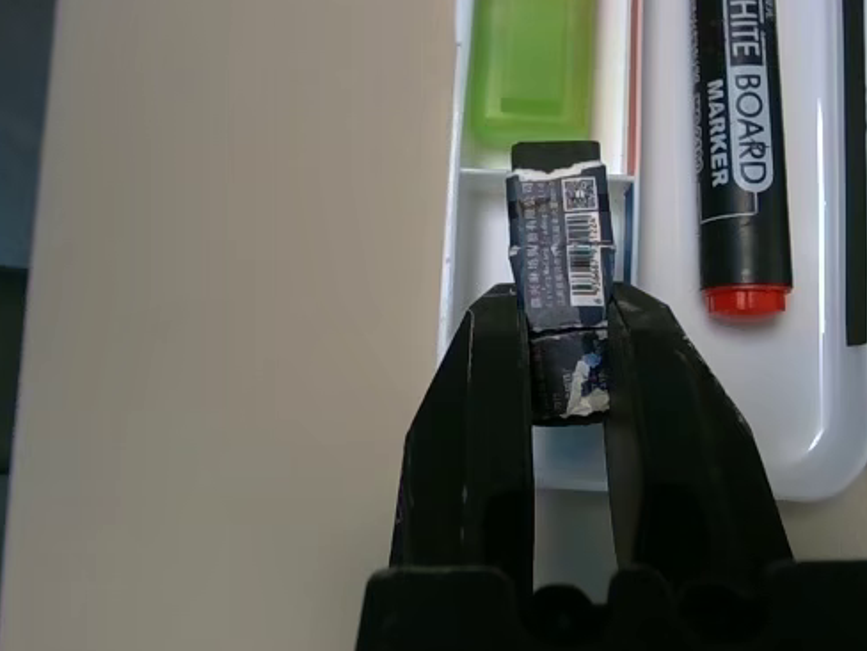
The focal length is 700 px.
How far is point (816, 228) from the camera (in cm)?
14.9
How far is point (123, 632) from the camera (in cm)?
14.1
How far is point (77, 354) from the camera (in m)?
0.15
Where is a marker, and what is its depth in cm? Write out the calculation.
Pixel: (739, 144)
Opposite edges: (694, 80), (779, 77)
Size in the image = √((779 - 694)² + (80 - 77)²) = 85 px
Physical size ≈ 1.7 cm
Distance = focal length · physical size / size in the image = 700 · 1.7 / 85 = 14.0 cm
